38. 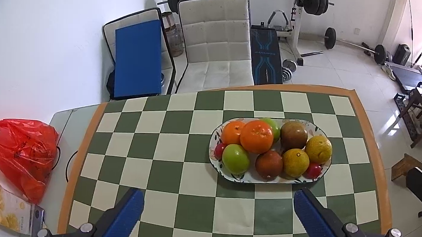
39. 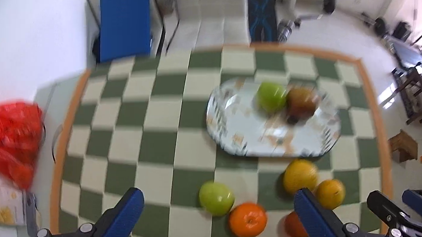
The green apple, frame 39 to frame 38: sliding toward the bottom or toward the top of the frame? toward the bottom
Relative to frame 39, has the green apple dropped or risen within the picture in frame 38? dropped
